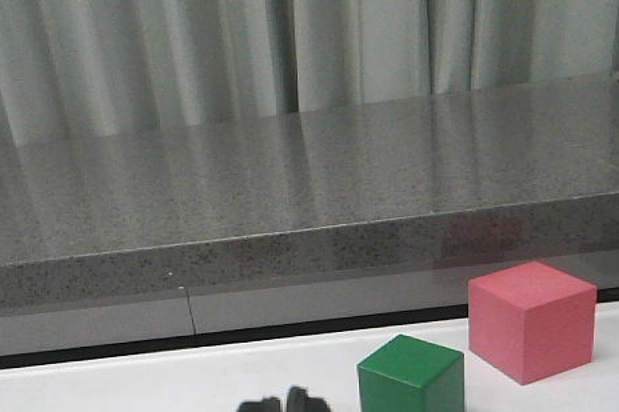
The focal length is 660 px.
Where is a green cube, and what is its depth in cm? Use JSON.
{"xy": [412, 390], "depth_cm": 38.7}
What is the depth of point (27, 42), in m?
1.047
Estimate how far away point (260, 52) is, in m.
1.058
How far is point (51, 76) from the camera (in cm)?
108.1
